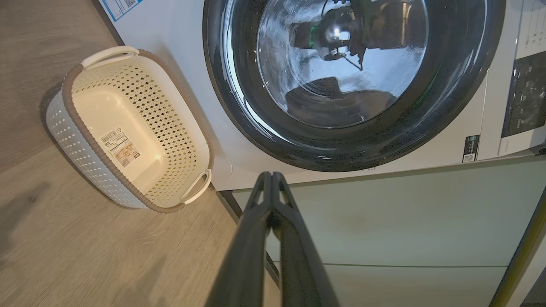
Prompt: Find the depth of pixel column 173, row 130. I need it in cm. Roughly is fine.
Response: Around 52 centimetres

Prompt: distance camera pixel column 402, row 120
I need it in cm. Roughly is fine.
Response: Around 39 centimetres

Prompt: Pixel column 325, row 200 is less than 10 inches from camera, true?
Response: No

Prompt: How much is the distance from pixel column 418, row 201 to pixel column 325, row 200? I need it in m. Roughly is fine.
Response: Around 0.23 metres

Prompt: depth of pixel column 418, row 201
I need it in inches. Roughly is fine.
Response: Around 20 inches

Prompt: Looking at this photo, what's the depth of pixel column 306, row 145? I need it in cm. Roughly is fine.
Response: Around 46 centimetres

